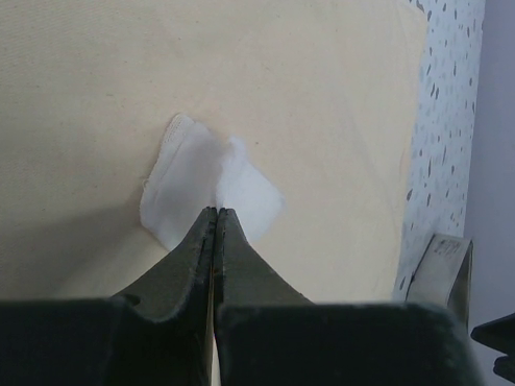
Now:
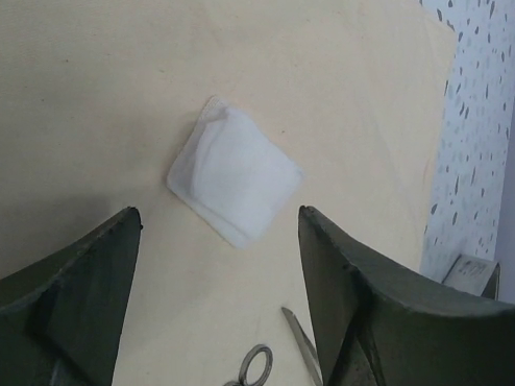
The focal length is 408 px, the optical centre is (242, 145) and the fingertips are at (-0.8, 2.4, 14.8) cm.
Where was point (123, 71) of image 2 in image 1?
[60, 102]
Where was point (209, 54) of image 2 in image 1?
[166, 68]
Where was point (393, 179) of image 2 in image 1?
[371, 175]
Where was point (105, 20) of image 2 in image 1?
[28, 43]
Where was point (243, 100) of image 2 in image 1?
[211, 115]
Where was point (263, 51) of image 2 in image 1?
[229, 57]
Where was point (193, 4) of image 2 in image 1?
[143, 11]
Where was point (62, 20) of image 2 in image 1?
out of view
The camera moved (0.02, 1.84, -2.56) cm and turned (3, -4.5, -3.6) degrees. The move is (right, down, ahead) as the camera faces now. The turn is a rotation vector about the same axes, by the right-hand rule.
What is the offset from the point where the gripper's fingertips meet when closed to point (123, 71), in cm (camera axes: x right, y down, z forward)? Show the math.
In image 1: (60, 102)
Lens distortion: small
With the camera's turn undone = (60, 102) rotated by (-3, 4.5, 3.6) degrees = (100, 115)
Shift in y = 115 - 71 = 44 px
Pixels from centre = 115 - 145 = -30 px
Depth = (focal length * move down - pixels from centre * move ahead) / shift = (408 * 1.84 - (-30) * (-2.56)) / 44 = (750.72 - 76.8) / 44 = 673.92 / 44 = 15.3 cm
Right of the camera = (x - centre x) * depth / focal length = (123 - 242) * 15.3 / 408 = -4.5 cm
Down from the camera = (y - centre y) * depth / focal length = (71 - 145) * 15.3 / 408 = -2.8 cm
Offset = (right, down, depth) - fingertips = (-4.5, -2.8, 15.3) - (-0.8, 2.4, 14.8) = (-3.7, -5.2, 0.5) cm
If I closed now, would that point be between the fingertips? no
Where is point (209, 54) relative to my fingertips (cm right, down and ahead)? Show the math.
In image 1: (166, 68)
Lens distortion: small
With the camera's turn undone = (166, 68) rotated by (-3, 4.5, 3.6) degrees = (203, 87)
Shift in y = 87 - 54 = 33 px
Pixels from centre = 87 - 145 = -58 px
Depth = (focal length * move down - pixels from centre * move ahead) / shift = (408 * 1.84 - (-58) * (-2.56)) / 33 = (750.72 - 148.48) / 33 = 602.24 / 33 = 18.2 cm
Right of the camera = (x - centre x) * depth / focal length = (209 - 242) * 18.2 / 408 = -1.5 cm
Down from the camera = (y - centre y) * depth / focal length = (54 - 145) * 18.2 / 408 = -4.1 cm
Offset = (right, down, depth) - fingertips = (-1.5, -4.1, 18.2) - (-0.8, 2.4, 14.8) = (-0.7, -6.5, 3.4) cm
If I closed now, would that point be between the fingertips? no
